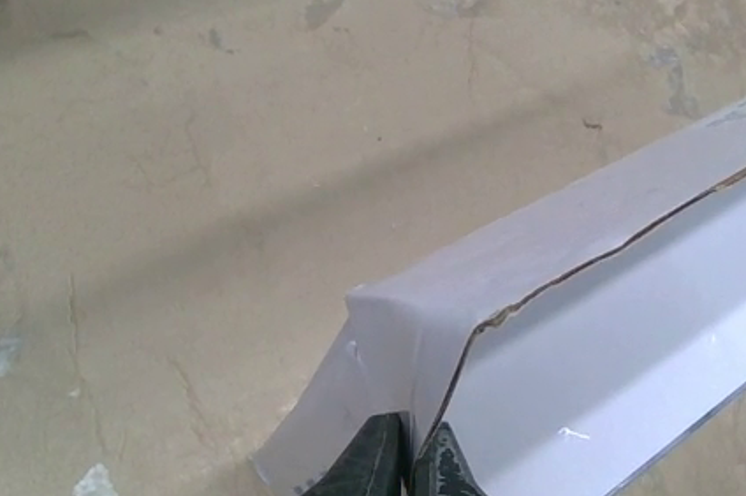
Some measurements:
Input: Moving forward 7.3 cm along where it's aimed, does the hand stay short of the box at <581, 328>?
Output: No
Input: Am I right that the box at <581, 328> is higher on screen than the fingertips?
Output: Yes.
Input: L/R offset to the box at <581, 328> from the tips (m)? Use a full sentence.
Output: Compared with the fingertips, the box at <581, 328> sits off to the side by 0.039 m to the right.
